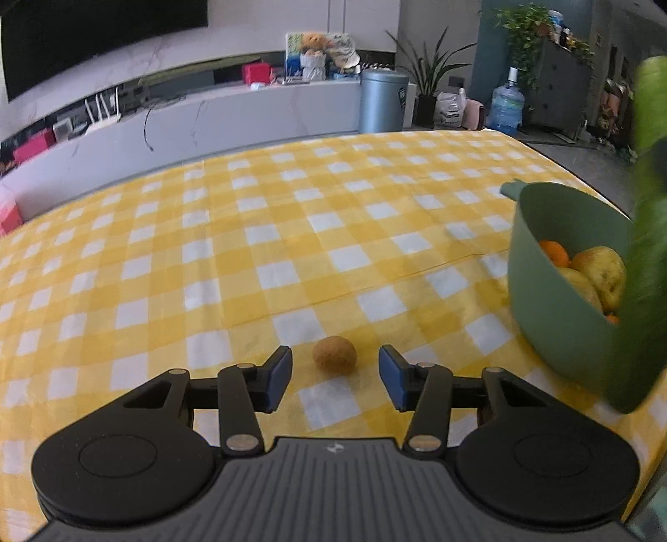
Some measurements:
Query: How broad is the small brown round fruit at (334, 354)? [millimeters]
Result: Something like 26 millimeters.
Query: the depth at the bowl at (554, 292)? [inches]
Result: Its depth is about 6 inches.
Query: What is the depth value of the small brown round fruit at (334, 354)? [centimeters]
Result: Roughly 18 centimeters.
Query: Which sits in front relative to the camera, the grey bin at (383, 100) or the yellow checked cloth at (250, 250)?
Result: The yellow checked cloth, it seems.
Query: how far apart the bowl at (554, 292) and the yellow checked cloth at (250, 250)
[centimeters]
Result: They're about 24 centimeters apart.
